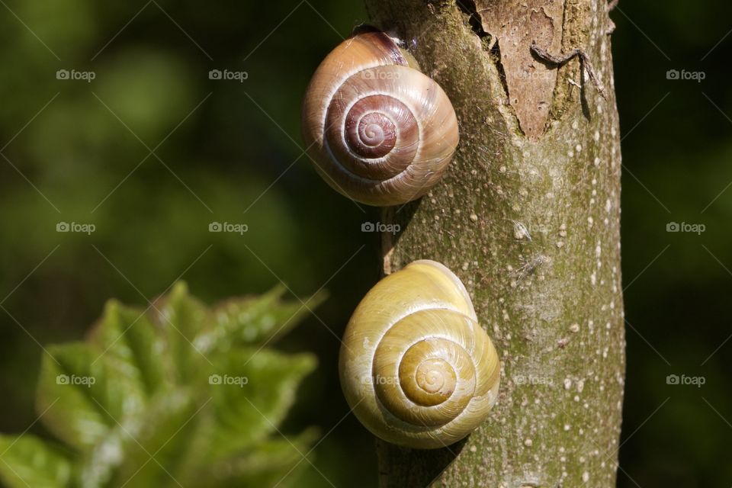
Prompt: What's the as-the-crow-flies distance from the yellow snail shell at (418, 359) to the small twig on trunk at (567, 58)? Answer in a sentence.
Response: The vector from the yellow snail shell at (418, 359) to the small twig on trunk at (567, 58) has a length of 3.9 centimetres.

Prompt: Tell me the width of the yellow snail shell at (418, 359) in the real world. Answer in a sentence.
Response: The span of the yellow snail shell at (418, 359) from edge to edge is 2.1 centimetres.

